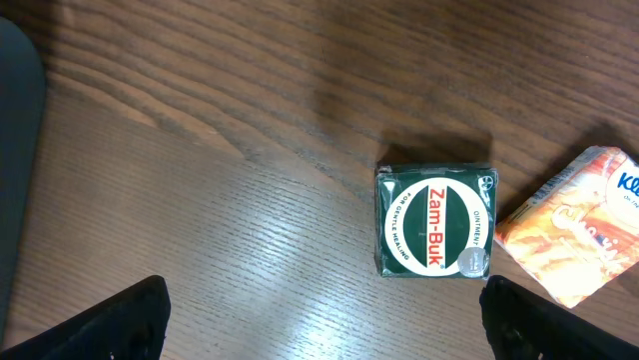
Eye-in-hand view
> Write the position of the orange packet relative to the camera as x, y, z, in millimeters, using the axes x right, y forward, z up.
(128, 166, -28)
